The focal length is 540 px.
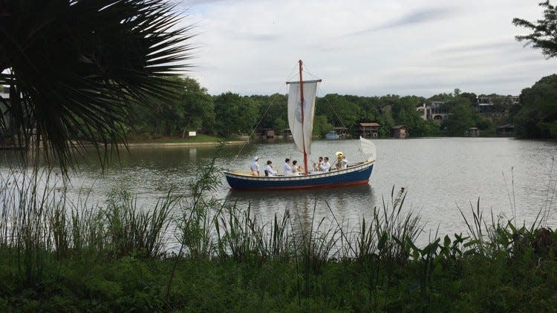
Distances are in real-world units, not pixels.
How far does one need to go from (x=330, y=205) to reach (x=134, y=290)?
15.8 m

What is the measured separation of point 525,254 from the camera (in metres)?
4.74

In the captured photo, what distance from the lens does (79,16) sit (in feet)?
14.0

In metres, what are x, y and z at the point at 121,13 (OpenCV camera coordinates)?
(-1.30, -1.18, 4.46)

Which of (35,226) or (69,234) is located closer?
(35,226)

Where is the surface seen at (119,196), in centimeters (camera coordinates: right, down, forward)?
(-248, 62, 845)

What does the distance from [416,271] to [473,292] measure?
2.94ft

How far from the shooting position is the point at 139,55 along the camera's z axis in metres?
5.06

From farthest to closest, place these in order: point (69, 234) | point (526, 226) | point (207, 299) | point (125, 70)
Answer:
point (526, 226)
point (69, 234)
point (125, 70)
point (207, 299)

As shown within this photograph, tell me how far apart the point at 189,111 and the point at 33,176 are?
73.3 m

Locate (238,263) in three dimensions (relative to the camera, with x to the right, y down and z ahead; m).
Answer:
(-0.45, 1.20, 6.02)

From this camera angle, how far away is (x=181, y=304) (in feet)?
13.8

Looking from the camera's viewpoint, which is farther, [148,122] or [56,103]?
[148,122]

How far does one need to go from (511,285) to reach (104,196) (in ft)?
64.5

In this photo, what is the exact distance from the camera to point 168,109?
5625mm

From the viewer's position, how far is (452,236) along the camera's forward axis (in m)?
13.2

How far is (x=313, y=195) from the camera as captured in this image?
23422 millimetres

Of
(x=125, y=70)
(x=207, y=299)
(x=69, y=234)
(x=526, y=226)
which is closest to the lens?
(x=207, y=299)

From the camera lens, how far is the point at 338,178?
25.6 metres

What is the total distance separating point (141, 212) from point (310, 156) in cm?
4230

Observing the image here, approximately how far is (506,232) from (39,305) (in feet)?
14.3

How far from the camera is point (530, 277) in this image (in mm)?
4426
